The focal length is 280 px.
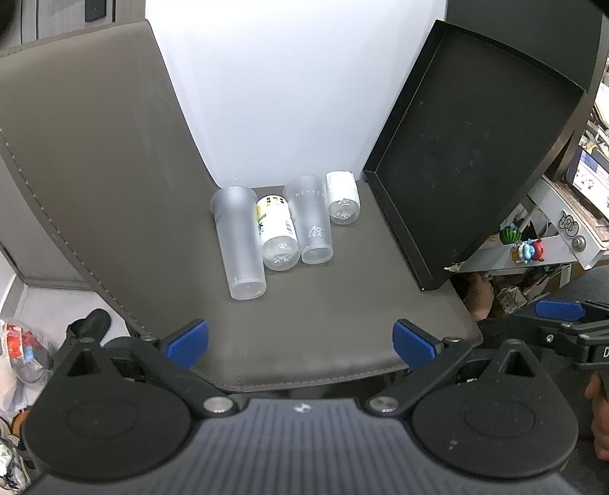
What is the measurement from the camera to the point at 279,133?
1.717ft

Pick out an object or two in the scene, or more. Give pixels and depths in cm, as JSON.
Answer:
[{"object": "small white-labelled bottle", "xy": [342, 198], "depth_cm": 47.5}, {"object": "long cup", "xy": [239, 239], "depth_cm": 40.7}, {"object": "yellow label", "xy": [275, 232], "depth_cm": 42.5}, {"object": "black tray", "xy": [468, 149], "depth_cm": 33.8}, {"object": "grey leather seat", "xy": [324, 304], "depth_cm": 41.7}]

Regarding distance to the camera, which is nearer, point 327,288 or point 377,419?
point 377,419

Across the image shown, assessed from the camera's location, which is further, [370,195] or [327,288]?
[370,195]

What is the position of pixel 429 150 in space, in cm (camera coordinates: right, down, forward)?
(22.1, -18.1, 41.8)

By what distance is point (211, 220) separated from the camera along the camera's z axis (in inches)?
18.36

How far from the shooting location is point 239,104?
467 millimetres

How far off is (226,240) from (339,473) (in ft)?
1.287

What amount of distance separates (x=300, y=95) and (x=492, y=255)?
454 mm

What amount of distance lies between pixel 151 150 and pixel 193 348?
0.278 m

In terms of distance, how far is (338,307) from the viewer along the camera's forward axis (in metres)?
0.416

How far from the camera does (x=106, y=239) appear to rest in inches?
7.29

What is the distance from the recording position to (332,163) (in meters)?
0.589

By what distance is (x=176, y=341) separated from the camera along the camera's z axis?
0.101m

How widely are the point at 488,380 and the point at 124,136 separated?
12.92 inches

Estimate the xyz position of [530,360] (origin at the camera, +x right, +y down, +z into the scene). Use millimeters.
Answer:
(77, 34, 66)

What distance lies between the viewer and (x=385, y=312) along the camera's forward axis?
0.414 m

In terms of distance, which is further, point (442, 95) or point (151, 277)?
point (442, 95)
